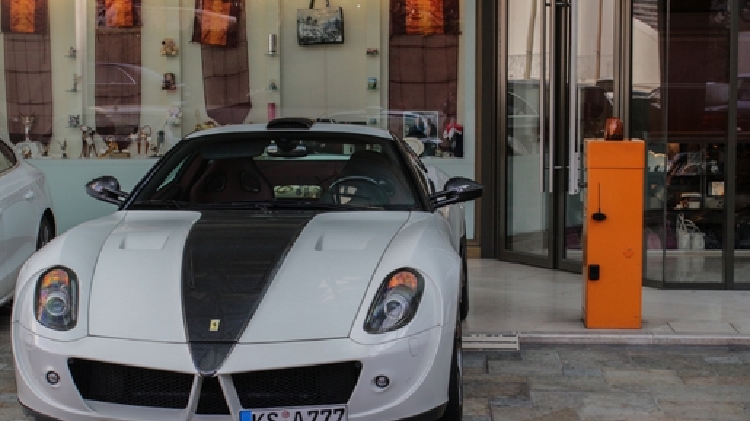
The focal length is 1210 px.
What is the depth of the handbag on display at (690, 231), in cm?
928.9
